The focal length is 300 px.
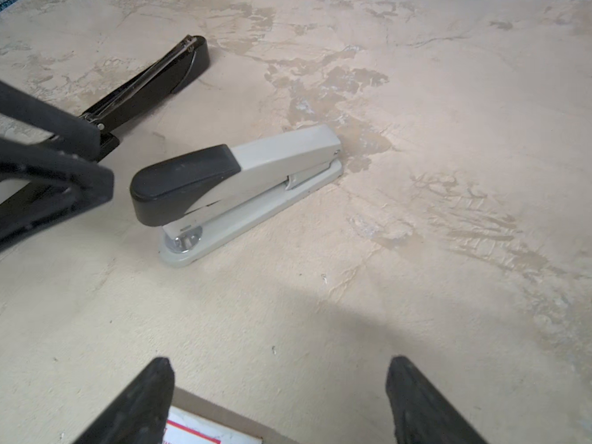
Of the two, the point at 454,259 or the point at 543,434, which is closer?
the point at 543,434

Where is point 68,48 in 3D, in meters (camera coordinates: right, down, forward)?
(-0.309, -0.220, 0.378)

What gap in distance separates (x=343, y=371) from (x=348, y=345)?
0.046 feet

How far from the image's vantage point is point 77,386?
0.18 metres

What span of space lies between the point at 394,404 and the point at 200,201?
0.14 metres

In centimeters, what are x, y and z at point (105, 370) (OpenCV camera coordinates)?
(-11.9, 8.7, 18.5)

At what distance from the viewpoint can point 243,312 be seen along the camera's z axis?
19.7cm

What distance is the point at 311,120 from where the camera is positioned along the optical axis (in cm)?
27.9

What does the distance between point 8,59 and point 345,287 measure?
52.1 centimetres

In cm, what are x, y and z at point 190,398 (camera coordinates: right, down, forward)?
(-6.2, 9.6, 17.6)

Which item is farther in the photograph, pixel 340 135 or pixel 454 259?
pixel 340 135

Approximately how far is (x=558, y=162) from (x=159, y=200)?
290 mm

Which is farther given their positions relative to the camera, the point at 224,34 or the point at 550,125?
the point at 224,34

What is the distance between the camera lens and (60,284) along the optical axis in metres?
0.21

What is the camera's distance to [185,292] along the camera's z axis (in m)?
0.21

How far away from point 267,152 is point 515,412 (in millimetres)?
192

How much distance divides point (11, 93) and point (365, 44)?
12.65 inches

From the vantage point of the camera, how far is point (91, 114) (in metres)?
0.26

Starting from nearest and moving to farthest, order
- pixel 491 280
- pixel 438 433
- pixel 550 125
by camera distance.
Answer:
pixel 438 433 → pixel 491 280 → pixel 550 125

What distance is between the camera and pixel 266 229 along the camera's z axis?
0.23 metres

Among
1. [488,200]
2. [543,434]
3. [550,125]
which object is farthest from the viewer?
[550,125]

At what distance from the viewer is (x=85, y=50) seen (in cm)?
37.1

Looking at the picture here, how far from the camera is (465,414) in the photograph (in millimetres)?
166
